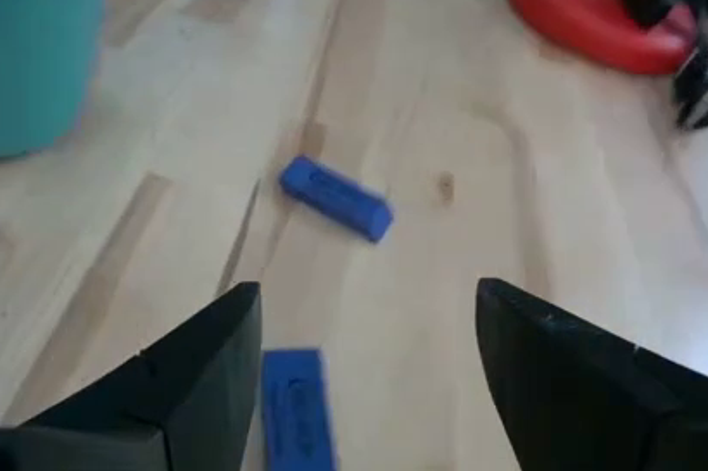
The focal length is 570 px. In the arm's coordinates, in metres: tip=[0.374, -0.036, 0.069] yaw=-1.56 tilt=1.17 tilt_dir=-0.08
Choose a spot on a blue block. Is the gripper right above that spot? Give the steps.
Blue block: at (294, 430)
Spot straight below the gripper: (308, 462)
Gap right in the image ~ -0.004 m
Gap up in the image ~ 0.008 m
Image right, in the arm's axes = (cos(yaw), sin(yaw)) = (cos(-1.56), sin(-1.56)) = (0.011, -1.000)
Image up, in the arm's axes = (-sin(yaw), cos(yaw)) = (1.000, 0.011)
Move = gap right * image right + gap up * image up = -0.004 * (0.011, -1.000) + 0.008 * (1.000, 0.011) = (0.008, 0.004) m
New position = tip + move = (0.374, -0.036) + (0.008, 0.004) = (0.382, -0.032) m
Length of the move = sqrt(0.008**2 + 0.004**2) = 0.009 m
Lined up (within 0.02 m)? 0.009 < 0.02, so yes
